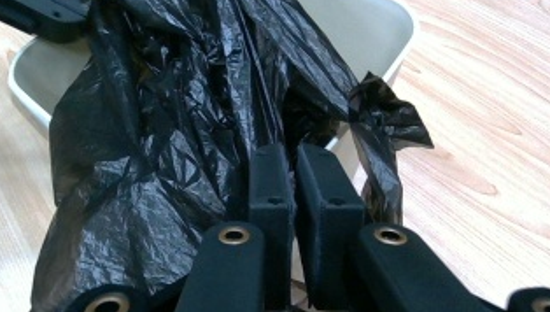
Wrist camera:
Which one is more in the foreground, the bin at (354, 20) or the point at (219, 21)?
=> The point at (219, 21).
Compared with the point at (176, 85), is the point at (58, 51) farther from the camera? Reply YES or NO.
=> YES.
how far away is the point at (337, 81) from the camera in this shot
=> About 16.4 cm.
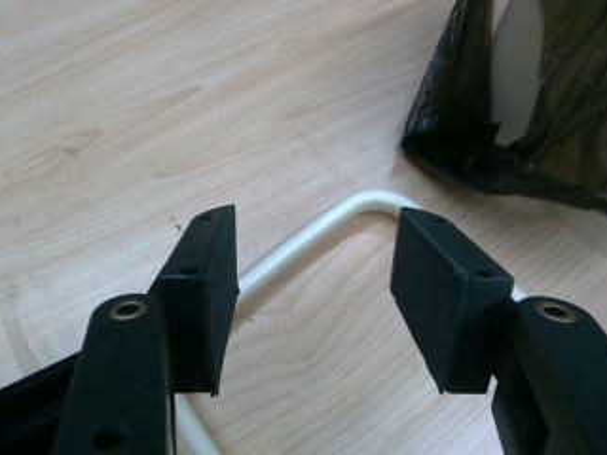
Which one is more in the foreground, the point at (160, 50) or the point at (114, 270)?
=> The point at (114, 270).
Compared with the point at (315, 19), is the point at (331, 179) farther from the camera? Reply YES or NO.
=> NO.
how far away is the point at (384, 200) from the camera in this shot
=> About 22.5 cm.
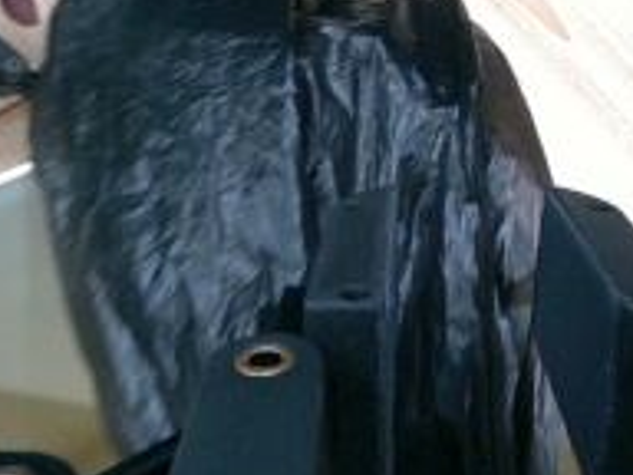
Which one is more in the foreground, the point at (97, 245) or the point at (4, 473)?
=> The point at (4, 473).
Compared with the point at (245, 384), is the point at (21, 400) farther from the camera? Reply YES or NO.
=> YES.
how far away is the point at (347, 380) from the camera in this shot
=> About 7.6 cm.
